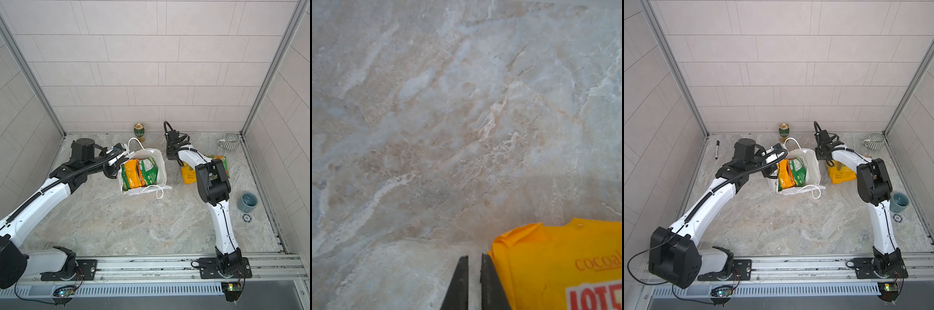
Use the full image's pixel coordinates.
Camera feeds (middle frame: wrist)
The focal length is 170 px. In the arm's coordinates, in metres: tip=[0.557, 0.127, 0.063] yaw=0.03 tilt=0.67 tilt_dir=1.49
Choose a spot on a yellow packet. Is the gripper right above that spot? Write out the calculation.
Yellow packet: at (584, 262)
Spot straight below the gripper: (468, 248)
Offset right in the picture ~ 0.060 m
Offset up in the picture ~ 0.001 m
Picture right, in the arm's axes = (cos(yaw), sin(yaw)) = (cos(0.03), sin(0.03)) = (1.000, 0.030)
Picture up, in the arm's axes = (-sin(yaw), cos(yaw)) = (-0.030, 1.000)
Move = offset right * picture right + offset up * picture up = 0.060 * (1.000, 0.030) + 0.001 * (-0.030, 1.000) = (0.060, 0.003) m
Target = tip + move = (0.557, 0.127) + (0.060, 0.003) = (0.617, 0.130) m
Length of the move = sqrt(0.060**2 + 0.003**2) = 0.060 m
Lined up (within 0.02 m)? 0.060 >= 0.02, so no
